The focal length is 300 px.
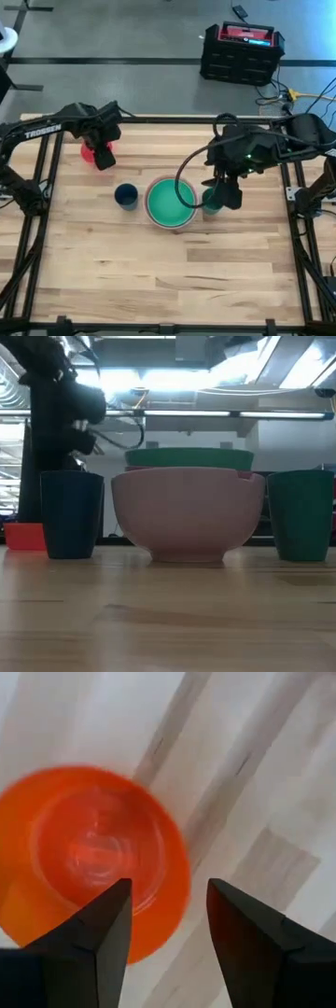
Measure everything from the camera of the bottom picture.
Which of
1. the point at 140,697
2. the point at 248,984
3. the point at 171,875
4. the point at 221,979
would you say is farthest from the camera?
the point at 221,979

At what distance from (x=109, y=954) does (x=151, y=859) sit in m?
0.133

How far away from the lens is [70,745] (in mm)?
183

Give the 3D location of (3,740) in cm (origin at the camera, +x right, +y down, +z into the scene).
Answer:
(-10.4, -6.3, 18.3)

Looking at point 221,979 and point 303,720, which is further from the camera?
point 221,979

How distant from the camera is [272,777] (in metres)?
0.188

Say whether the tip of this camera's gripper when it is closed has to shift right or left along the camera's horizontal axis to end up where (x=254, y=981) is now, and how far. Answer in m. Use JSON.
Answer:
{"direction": "right", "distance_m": 0.020}

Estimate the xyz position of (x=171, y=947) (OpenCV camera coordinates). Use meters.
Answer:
(0.002, 0.079, 0.220)

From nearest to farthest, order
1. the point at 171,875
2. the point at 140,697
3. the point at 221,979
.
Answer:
the point at 140,697 → the point at 171,875 → the point at 221,979

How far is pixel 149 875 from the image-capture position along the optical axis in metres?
0.202

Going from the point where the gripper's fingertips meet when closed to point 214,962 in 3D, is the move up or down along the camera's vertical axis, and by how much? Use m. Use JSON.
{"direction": "down", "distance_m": 0.070}

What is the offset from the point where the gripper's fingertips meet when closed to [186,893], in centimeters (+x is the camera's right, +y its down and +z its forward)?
(1.2, 1.4, 8.6)

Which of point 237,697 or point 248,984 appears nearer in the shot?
point 248,984

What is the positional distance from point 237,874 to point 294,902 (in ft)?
0.140

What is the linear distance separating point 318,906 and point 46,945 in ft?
0.647

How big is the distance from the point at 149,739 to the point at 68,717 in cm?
5.1

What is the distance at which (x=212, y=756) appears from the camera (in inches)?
7.28

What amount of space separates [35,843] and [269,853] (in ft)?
0.503

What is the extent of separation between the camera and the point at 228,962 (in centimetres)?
8.7

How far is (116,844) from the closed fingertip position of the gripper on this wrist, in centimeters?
9.6

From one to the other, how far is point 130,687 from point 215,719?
0.053 metres

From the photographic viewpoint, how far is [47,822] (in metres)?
0.193

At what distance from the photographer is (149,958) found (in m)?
0.223

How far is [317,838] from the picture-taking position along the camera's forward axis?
0.197m

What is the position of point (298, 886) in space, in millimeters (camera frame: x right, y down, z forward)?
(85, 30, 206)

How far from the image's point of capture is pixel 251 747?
0.601ft

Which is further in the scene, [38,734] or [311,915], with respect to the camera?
[311,915]
